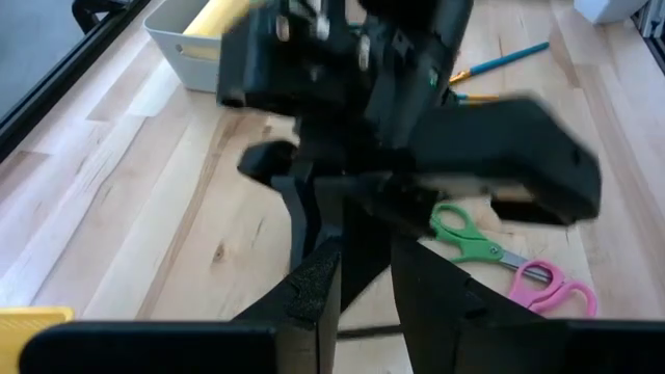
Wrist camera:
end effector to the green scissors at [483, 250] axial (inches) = 5.7
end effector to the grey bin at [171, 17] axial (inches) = 13.3
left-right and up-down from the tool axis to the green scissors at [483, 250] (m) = right by 0.110; down by 0.085
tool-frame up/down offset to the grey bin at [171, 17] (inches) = up by 4.4
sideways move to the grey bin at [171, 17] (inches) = left by 8.0
